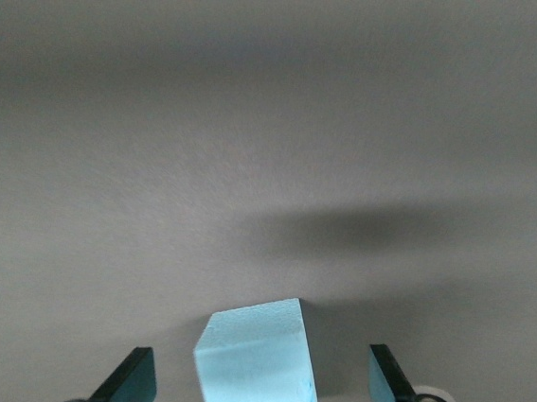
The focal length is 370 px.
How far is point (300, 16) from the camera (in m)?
0.230
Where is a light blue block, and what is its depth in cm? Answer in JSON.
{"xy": [252, 358], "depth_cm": 19.4}
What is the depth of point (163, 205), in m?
0.242
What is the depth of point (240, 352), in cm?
19.3
